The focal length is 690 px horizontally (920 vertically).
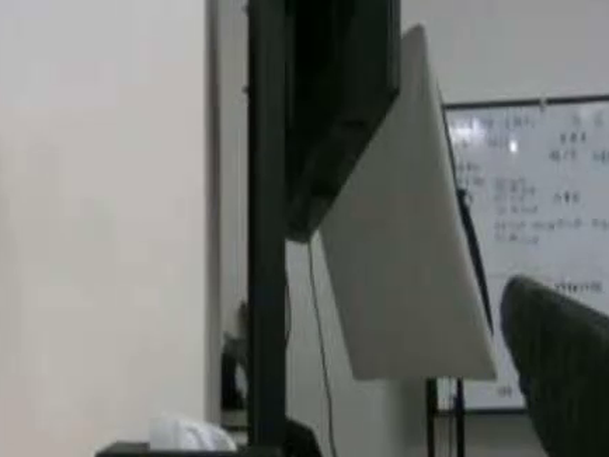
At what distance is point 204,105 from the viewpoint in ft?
2.813

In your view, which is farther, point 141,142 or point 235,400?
point 235,400

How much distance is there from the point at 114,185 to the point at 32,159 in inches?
4.26

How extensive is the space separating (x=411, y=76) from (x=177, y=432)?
3.860 feet

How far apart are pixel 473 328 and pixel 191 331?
1156 mm

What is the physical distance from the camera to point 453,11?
3077mm

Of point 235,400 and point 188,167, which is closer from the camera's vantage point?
point 188,167

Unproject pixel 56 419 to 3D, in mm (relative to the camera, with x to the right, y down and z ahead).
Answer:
(-303, 175, 787)

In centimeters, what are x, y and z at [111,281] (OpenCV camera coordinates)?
(-24.0, 4.8, 81.8)

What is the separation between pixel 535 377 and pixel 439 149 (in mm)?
1662

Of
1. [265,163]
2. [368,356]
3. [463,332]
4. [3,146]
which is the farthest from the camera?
[368,356]

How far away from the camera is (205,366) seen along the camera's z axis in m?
0.833

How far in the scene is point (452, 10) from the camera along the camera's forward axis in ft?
10.097

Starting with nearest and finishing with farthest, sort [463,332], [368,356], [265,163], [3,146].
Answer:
[3,146], [265,163], [463,332], [368,356]

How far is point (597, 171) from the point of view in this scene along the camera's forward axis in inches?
116.04

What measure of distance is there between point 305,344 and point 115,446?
2.259 m

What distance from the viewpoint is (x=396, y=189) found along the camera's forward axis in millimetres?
1860

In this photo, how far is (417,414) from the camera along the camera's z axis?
9.793 feet

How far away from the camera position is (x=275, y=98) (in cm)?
99.8

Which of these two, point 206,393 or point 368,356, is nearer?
point 206,393

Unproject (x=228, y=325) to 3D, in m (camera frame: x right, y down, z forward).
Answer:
(-0.320, 0.298, 2.756)

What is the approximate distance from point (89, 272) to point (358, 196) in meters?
1.192

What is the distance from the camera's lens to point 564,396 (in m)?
0.118
